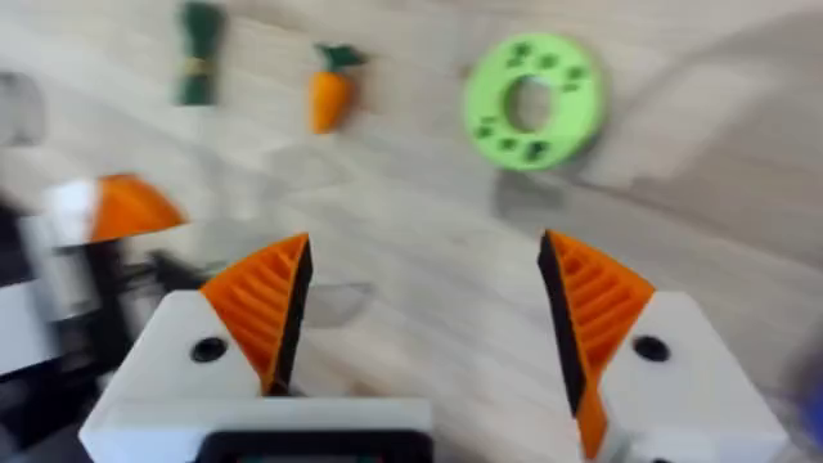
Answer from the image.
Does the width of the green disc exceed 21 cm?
No
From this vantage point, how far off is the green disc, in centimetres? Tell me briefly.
That's 29.5 cm.
